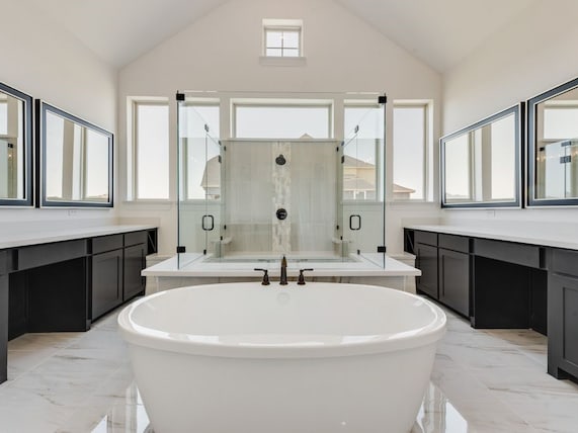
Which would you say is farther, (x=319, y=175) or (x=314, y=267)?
(x=319, y=175)

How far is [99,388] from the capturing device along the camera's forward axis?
200 cm

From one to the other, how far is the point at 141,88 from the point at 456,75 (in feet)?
12.8

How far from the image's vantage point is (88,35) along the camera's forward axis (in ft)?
11.6

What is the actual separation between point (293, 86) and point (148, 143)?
6.69 feet

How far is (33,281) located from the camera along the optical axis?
114 inches

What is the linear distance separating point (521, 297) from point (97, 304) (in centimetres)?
376

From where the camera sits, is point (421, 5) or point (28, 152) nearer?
point (28, 152)

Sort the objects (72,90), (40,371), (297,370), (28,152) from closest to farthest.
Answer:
(297,370), (40,371), (28,152), (72,90)

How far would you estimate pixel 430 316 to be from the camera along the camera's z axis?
5.61 feet

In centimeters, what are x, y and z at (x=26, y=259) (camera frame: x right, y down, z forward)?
(-168, 28, 221)

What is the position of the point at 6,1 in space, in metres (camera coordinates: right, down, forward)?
(-2.12, -1.61, 2.59)

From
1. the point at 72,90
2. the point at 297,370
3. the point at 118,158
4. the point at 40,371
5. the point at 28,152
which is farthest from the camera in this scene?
the point at 118,158

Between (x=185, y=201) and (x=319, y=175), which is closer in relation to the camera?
(x=185, y=201)

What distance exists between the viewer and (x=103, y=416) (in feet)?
5.64

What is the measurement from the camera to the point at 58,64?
10.6ft

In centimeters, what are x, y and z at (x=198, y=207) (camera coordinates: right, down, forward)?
(-81, -8, 313)

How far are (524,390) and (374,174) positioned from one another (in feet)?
6.20

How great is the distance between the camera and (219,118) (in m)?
3.46

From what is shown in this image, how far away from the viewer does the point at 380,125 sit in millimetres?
2925

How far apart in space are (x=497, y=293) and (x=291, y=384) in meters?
2.58

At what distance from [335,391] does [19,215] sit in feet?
9.05

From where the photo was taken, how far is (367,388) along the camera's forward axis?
1.33 meters
